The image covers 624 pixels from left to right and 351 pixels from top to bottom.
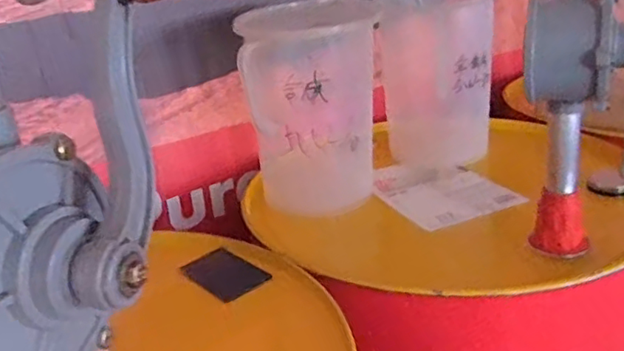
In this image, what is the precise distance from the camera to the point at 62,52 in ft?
2.595

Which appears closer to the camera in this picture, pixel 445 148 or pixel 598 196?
pixel 598 196

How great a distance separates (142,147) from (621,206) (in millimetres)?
735

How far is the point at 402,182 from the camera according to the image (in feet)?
3.007

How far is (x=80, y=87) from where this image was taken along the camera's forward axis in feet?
2.668

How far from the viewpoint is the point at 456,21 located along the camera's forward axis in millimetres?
868

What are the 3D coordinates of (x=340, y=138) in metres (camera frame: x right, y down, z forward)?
(0.037, -0.050, 0.789)

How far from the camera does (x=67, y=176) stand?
0.270 meters

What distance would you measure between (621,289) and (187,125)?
0.664 meters

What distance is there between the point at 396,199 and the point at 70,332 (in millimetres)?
631

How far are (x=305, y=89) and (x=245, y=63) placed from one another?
8.4cm

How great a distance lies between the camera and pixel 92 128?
2.731 feet

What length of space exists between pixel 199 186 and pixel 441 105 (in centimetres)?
41.0

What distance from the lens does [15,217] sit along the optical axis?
0.792 feet

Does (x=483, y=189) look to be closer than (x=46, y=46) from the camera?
No

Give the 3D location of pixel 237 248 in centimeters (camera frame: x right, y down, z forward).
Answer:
(-9.3, 9.0, 73.6)

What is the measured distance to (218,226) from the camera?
3.289 ft

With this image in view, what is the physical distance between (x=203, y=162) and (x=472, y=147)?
0.448 metres

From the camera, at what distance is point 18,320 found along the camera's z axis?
247 millimetres

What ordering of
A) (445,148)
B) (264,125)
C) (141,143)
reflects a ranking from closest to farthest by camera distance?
(141,143)
(264,125)
(445,148)

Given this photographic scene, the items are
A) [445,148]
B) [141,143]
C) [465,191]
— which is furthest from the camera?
[445,148]

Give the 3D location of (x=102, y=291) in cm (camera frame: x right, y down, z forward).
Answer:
(-8.5, 4.7, 24.0)
